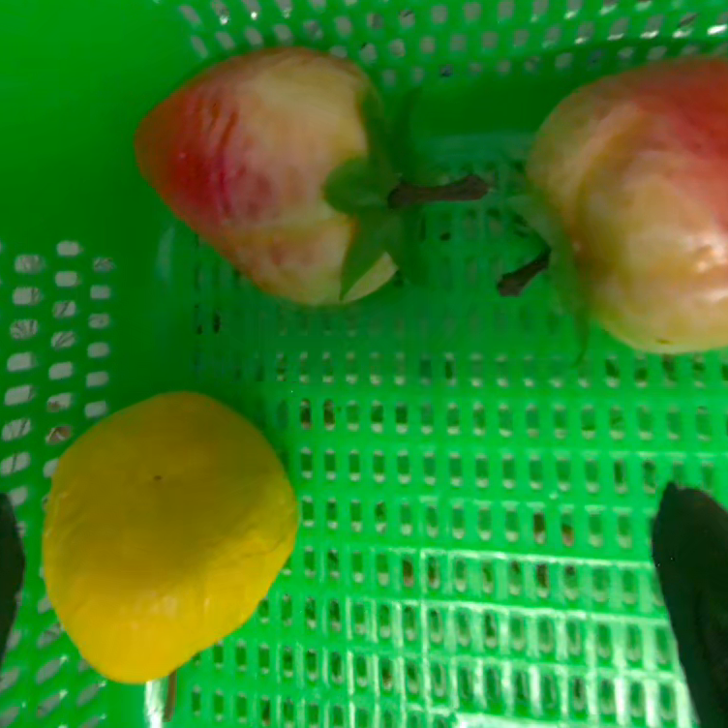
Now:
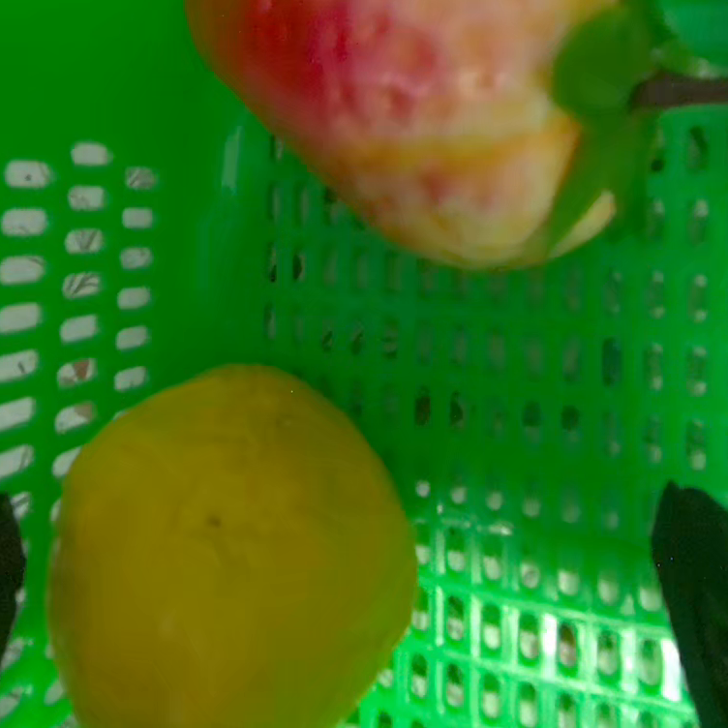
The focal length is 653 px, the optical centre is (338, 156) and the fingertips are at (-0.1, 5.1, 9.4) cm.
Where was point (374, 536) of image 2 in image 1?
[257, 485]
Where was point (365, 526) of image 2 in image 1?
[251, 478]
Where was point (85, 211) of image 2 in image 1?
[65, 287]
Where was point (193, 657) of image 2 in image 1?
[144, 561]
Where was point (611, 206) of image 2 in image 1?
[391, 262]
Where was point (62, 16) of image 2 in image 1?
[54, 160]
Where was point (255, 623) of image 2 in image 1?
[182, 537]
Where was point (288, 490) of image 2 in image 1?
[206, 458]
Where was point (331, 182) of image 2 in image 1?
[225, 256]
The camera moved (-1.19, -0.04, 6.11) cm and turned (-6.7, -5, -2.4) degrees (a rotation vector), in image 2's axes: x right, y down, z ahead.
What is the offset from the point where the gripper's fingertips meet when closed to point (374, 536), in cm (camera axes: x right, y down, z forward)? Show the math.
Same point in image 1: (257, 485)
Lens distortion: small
Without the rotation = (257, 485) rotated by (6.7, 5, 2.4) degrees = (306, 390)
Disparity in y = 390 - 536 = -146 px
Pixels from centre = 390 - 156 = 234 px
Depth = (focal length * move down - pixels from centre * move ahead) / disparity = (653 * (-0.04) - 234 * 6.11) / (-146) = (-26.12 - 1429.74) / (-146) = -1455.86 / (-146) = 10.0 cm
Right of the camera ~ 0.5 cm
Down from the camera ~ 5.4 cm
Offset = (right, down, depth) - fingertips = (0.5, 5.4, 10.0) - (-0.1, 5.1, 9.4) = (0.6, 0.3, 0.6) cm
Between the fingers? yes
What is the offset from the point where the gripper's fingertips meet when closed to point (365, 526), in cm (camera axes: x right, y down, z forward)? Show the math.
Same point in image 1: (251, 478)
Lens distortion: small
Without the rotation = (251, 478) rotated by (6.7, 5, 2.4) degrees = (300, 383)
Disparity in y = 383 - 526 = -143 px
Pixels from centre = 383 - 156 = 227 px
Depth = (focal length * move down - pixels from centre * move ahead) / disparity = (653 * (-0.04) - 227 * 6.11) / (-143) = (-26.12 - 1386.97) / (-143) = -1413.09 / (-143) = 9.9 cm
Right of the camera ~ 0.4 cm
Down from the camera ~ 5.3 cm
Offset = (right, down, depth) - fingertips = (0.4, 5.3, 9.9) - (-0.1, 5.1, 9.4) = (0.5, 0.2, 0.5) cm
Between the fingers? yes
